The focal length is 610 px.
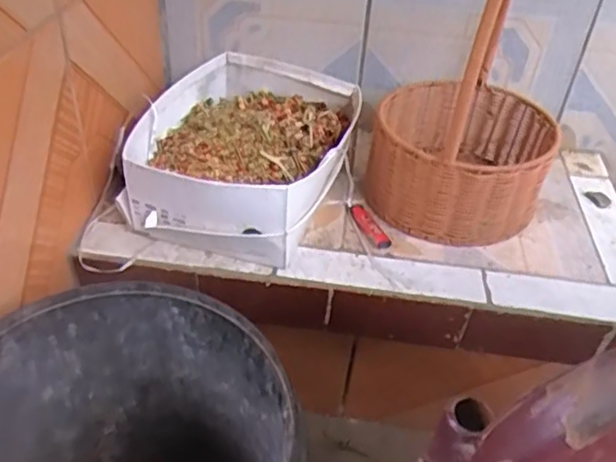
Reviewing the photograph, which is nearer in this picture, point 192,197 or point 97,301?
point 97,301

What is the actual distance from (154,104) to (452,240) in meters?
0.406

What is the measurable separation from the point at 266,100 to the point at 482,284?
387 millimetres

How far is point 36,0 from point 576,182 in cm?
72.9

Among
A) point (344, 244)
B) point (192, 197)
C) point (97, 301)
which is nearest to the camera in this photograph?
point (97, 301)

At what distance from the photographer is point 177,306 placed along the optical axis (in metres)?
0.581

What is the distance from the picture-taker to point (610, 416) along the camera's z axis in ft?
0.614

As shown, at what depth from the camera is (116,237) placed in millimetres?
753

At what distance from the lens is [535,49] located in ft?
2.883

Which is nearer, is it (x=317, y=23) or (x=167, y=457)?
(x=167, y=457)

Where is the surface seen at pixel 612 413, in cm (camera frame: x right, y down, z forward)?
(9.0, 5.4, 18.7)

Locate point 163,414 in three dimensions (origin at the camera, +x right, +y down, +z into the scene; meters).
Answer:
(-0.166, 0.211, 0.697)

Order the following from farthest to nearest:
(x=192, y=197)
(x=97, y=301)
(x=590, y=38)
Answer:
(x=590, y=38)
(x=192, y=197)
(x=97, y=301)

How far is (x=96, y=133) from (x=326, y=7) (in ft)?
1.241

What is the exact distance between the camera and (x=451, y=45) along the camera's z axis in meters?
0.887

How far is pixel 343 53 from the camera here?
36.14 inches

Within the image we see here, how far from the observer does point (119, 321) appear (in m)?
0.600

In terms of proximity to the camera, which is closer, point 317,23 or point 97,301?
point 97,301

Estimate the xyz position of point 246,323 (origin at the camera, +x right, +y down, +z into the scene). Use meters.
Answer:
(-0.055, 0.083, 0.548)

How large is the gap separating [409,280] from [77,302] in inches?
14.32

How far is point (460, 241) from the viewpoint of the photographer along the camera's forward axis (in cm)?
76.4

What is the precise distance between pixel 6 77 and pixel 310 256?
0.382 meters

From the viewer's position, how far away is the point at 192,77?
2.732 feet
